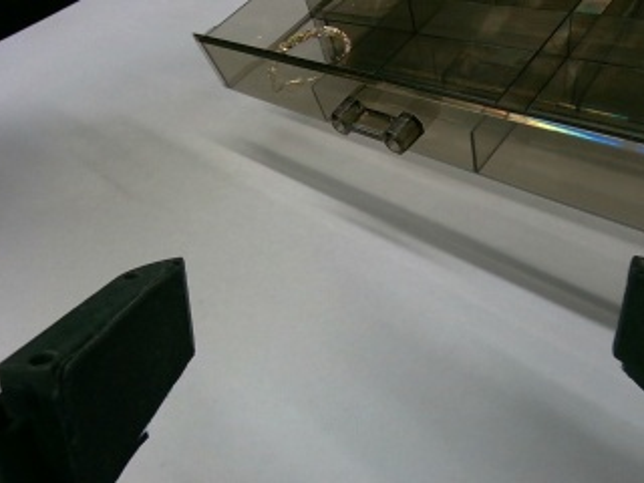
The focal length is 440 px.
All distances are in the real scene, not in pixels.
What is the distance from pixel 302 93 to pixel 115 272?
0.117m

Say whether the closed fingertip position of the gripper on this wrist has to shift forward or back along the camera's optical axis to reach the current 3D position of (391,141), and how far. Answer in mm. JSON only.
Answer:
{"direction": "forward", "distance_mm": 30}

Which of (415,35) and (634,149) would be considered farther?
(415,35)

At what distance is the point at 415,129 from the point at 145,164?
7.19 inches

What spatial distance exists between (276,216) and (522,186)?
0.109 metres

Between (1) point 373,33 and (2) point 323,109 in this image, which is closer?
(2) point 323,109

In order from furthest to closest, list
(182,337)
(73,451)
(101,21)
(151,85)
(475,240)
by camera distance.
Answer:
(101,21)
(151,85)
(475,240)
(182,337)
(73,451)

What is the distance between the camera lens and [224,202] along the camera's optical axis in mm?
220

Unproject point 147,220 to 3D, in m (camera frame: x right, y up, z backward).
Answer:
(-0.087, 0.011, -0.228)

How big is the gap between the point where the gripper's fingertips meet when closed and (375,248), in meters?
0.062

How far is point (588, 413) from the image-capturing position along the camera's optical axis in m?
0.112

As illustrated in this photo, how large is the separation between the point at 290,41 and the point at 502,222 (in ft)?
0.476

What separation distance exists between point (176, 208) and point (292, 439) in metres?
0.138

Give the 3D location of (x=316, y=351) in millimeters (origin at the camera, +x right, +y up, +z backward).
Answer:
(-1, -38, -151)

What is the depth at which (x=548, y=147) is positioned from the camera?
111 millimetres

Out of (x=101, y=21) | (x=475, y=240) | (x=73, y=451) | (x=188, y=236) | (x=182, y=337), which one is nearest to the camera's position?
(x=73, y=451)

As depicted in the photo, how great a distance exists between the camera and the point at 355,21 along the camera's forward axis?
22.3cm

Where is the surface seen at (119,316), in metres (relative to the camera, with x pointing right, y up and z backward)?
(-0.030, -0.011, -0.067)

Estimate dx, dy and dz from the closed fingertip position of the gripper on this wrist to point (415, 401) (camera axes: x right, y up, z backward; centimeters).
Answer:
(0.9, -4.2, -1.8)

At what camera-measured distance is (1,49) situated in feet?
1.707

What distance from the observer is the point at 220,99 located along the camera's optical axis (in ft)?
0.955

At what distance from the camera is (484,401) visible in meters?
0.123

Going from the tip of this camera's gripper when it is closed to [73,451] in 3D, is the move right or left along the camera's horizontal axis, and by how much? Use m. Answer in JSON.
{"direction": "left", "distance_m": 0.050}

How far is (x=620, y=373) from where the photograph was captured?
11.6 centimetres

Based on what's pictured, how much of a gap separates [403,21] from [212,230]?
0.451ft

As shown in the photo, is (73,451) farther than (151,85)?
No

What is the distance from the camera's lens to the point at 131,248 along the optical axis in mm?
217
